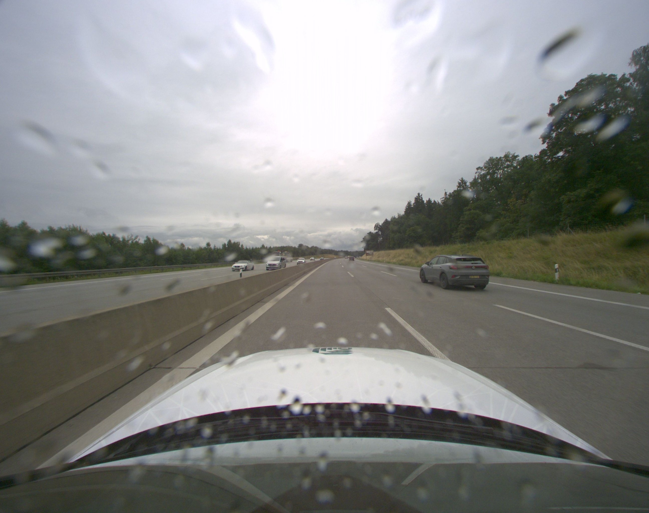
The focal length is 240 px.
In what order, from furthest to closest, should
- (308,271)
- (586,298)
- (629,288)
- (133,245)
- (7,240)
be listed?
1. (133,245)
2. (7,240)
3. (308,271)
4. (629,288)
5. (586,298)

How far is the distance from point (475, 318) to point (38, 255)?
225 feet

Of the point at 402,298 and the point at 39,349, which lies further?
the point at 402,298

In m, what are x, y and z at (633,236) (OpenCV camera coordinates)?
(19.77, -1.22, 15.78)

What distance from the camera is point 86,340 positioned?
8.66ft

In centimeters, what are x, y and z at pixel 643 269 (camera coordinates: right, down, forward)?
(1691, 79, 1306)

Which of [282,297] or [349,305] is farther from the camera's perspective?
[282,297]

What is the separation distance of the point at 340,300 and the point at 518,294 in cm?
697

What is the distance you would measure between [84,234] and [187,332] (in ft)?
231

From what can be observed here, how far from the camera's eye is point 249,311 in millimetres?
6848

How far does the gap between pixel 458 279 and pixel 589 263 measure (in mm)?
13457

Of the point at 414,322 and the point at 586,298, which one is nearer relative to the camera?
the point at 414,322

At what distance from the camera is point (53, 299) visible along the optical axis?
10709mm

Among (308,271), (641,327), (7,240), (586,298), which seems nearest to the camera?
(641,327)

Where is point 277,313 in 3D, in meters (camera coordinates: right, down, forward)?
(-1.40, 1.57, 6.58)

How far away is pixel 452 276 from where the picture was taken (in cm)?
1056

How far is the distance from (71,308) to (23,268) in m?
55.6

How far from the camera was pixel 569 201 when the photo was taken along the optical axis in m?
25.1

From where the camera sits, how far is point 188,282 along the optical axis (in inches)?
689

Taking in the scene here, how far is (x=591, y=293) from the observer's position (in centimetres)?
948

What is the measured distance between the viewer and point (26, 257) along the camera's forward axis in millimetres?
42462

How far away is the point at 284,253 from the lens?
74449 millimetres

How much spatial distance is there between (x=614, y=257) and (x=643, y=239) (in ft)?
5.35
